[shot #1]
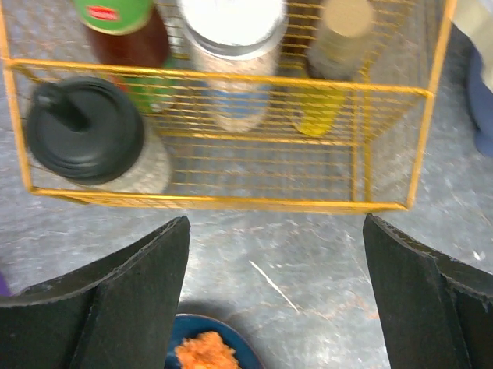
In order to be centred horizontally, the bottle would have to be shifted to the right.
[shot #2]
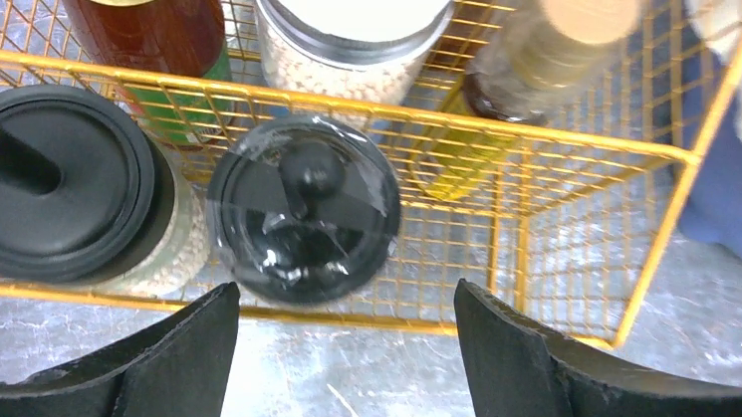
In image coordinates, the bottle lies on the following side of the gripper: left.
